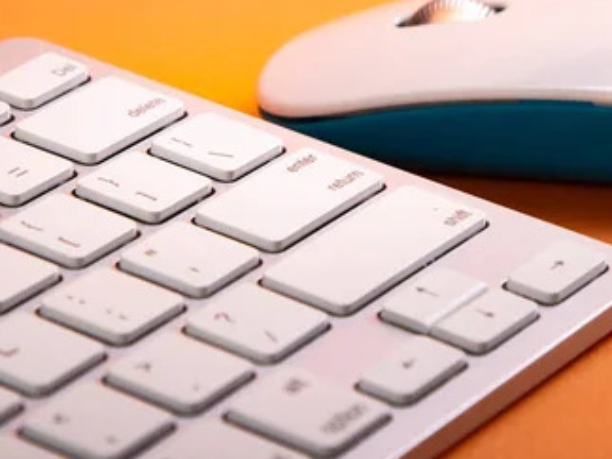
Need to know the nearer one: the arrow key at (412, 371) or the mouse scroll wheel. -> The arrow key
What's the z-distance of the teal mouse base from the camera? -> 44.2cm
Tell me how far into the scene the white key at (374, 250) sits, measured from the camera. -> 41.2cm
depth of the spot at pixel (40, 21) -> 52.3cm
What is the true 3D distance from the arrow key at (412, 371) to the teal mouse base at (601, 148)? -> 6.9cm
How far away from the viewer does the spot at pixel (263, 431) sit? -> 37.6cm
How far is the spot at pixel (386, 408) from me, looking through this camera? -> 38.2cm
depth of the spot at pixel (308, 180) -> 42.9cm
